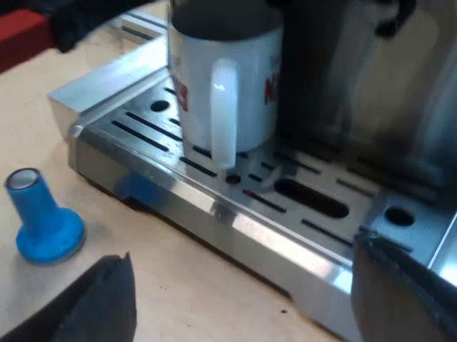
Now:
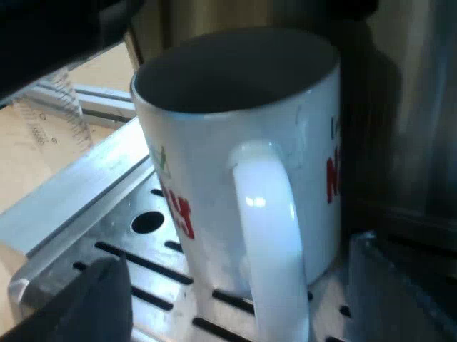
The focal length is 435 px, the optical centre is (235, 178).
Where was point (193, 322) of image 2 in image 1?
[180, 158]
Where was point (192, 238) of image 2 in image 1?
[186, 111]
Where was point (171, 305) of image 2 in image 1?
[168, 149]
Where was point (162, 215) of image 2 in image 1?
[169, 103]
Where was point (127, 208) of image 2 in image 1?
[147, 96]
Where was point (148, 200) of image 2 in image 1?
[161, 93]
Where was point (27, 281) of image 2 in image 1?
[81, 126]
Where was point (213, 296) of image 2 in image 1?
[193, 148]
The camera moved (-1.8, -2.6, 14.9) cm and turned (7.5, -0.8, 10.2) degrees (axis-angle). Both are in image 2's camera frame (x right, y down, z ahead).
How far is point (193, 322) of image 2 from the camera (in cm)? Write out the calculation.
Same point in image 1: (180, 158)
Lens distortion: small
With the camera's turn undone = (180, 158) rotated by (-7.5, 0.8, -10.2) degrees = (188, 224)
Shift in y = 224 − 322 = -98 px
Pixels from centre = 224 − 178 = 46 px
Depth = (focal length × move down − pixels from centre × move ahead) / shift = (435 × (-2.6) − 46 × 14.9) / (-98) = (-1131 − 685.4) / (-98) = -1816.4 / (-98) = 18.5 cm
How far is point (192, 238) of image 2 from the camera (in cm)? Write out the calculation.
Same point in image 1: (186, 111)
Lens distortion: small
With the camera's turn undone = (186, 111) rotated by (-7.5, 0.8, -10.2) degrees = (187, 177)
Shift in y = 177 − 238 = -61 px
Pixels from centre = 177 − 178 = -1 px
Depth = (focal length × move down − pixels from centre × move ahead) / shift = (435 × (-2.6) − (-1) × 14.9) / (-61) = (-1131 − (-14.9)) / (-61) = -1116.1 / (-61) = 18.3 cm
